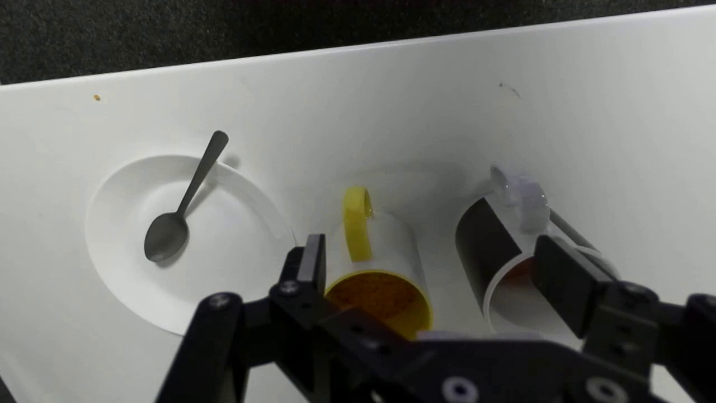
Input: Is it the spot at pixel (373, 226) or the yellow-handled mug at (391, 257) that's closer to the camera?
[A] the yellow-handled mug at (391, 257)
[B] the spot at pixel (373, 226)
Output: [A] the yellow-handled mug at (391, 257)
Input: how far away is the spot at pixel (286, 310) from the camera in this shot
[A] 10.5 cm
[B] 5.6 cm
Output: [A] 10.5 cm
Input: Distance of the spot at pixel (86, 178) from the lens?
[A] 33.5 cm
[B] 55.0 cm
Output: [A] 33.5 cm
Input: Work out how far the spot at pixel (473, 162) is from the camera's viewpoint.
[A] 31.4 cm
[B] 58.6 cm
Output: [A] 31.4 cm
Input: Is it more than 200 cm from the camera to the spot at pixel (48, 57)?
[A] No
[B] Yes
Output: [A] No
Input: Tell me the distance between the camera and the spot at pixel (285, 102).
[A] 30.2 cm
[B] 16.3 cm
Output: [A] 30.2 cm
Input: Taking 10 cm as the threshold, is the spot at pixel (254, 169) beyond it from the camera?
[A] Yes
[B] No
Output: [A] Yes
